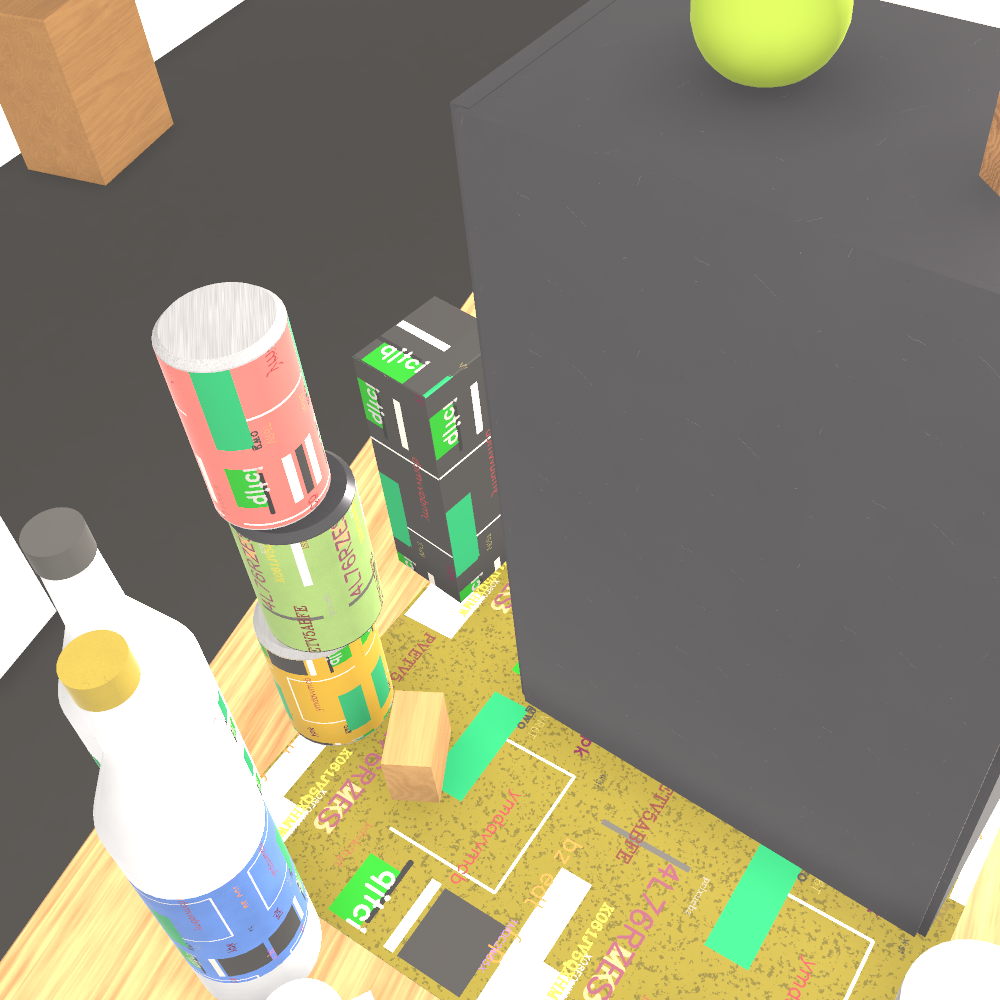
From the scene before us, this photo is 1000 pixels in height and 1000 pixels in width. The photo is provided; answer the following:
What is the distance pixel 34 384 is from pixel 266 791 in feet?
6.377

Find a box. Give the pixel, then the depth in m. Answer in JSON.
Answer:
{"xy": [434, 446], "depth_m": 0.759}

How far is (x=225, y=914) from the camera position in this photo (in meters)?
0.605

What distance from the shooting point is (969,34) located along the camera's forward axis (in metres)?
0.498

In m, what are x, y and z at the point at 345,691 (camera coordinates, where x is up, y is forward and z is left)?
(-0.122, 0.761, 0.098)

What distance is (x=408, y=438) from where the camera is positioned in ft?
2.544

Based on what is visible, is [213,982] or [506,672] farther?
[506,672]

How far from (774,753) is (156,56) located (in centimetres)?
325.5

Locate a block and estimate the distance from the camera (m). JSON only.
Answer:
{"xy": [416, 746], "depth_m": 0.750}

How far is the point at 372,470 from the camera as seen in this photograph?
980 millimetres

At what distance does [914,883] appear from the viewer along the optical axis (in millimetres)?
653

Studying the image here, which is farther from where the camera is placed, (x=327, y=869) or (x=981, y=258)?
(x=327, y=869)

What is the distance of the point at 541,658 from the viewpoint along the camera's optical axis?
30.01 inches

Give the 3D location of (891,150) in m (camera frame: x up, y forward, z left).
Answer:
(0.130, 0.446, -0.146)

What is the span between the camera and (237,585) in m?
2.069

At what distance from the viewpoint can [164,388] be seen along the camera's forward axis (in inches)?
95.78

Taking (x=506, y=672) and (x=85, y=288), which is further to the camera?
(x=85, y=288)

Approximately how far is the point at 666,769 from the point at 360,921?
0.688 ft

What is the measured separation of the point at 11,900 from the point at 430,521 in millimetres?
1231
